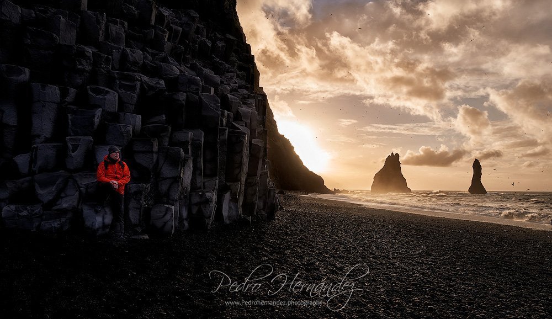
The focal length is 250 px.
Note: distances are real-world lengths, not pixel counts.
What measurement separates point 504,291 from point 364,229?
964 cm

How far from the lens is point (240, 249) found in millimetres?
11648

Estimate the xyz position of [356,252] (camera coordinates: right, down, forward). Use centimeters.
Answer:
(405, 466, 1270)

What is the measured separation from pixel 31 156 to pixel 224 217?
31.2ft

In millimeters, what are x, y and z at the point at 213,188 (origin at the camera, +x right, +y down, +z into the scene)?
(-3751, 1750, 15305)

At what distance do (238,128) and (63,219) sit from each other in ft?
36.3

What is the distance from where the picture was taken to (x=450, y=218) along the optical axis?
96.7 feet

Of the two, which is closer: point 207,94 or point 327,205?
point 207,94

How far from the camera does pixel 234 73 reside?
30.0 metres

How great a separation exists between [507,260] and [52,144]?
2225 cm

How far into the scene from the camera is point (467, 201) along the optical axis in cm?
6322

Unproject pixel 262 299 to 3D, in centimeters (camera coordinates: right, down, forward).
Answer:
(-40, 416, 754)

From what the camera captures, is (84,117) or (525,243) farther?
(525,243)

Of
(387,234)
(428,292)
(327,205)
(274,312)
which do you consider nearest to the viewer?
(274,312)

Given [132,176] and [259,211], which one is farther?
[259,211]

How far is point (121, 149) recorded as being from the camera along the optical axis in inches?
458

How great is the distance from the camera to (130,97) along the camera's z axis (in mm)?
13297

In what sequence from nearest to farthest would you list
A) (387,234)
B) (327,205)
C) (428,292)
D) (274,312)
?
(274,312), (428,292), (387,234), (327,205)

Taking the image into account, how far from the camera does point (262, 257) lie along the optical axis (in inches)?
429

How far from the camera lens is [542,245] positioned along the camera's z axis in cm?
1709

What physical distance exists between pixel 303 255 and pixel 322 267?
58.8 inches

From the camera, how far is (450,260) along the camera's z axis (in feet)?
41.0

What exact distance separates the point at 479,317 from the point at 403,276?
2.76 meters
